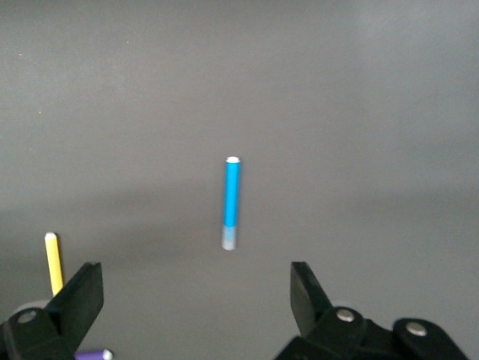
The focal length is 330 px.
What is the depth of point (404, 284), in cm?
45.5
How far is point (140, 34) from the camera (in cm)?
42.6
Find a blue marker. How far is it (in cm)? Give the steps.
Location: (230, 204)
Edges: (228, 250), (233, 156)
Size in the image = sqrt((233 - 228)**2 + (250 - 156)**2) = 94 px
True size ~ 13.9 cm
Distance from the camera = focal length * true size / size in the image = 330 * 13.9 / 94 = 48.8 cm
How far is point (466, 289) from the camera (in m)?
0.446
